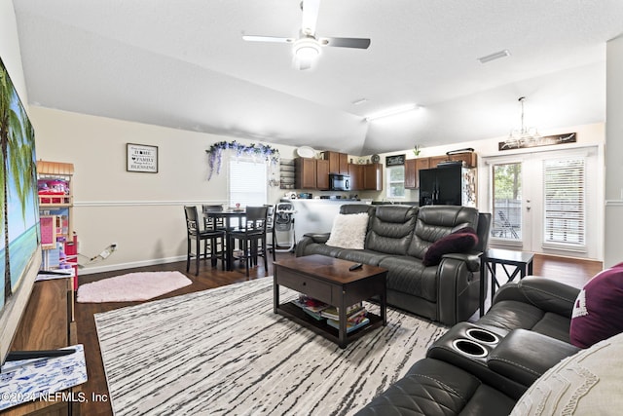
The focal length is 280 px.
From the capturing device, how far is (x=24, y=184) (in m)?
1.32

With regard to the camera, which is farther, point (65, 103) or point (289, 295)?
point (65, 103)

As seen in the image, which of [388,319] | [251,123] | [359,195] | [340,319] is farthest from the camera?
[359,195]

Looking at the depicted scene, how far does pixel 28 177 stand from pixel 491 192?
7.11m

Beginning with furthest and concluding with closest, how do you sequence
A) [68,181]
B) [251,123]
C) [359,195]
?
[359,195]
[251,123]
[68,181]

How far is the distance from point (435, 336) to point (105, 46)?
450 centimetres

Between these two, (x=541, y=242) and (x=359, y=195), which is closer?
(x=541, y=242)

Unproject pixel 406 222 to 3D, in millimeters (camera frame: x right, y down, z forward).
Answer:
(1116, 172, 3324)

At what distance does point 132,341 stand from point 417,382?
7.10 feet

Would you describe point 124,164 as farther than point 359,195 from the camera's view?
No

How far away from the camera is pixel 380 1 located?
8.24 ft

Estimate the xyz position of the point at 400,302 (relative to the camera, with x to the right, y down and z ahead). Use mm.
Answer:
(842, 892, 2672)

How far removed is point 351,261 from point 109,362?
6.79ft

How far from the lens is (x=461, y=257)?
7.69 feet

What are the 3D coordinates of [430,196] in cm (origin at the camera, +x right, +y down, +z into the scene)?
(263, -26, 625)

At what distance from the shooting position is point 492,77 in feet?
13.6

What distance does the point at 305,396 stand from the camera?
62.6 inches

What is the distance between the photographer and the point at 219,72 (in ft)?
13.1

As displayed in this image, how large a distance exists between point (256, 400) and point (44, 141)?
14.4 feet

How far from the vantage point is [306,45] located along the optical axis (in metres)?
2.35

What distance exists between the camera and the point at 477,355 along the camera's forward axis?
3.51 ft

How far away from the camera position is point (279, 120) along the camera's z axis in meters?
5.50

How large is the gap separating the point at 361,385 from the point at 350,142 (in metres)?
6.21
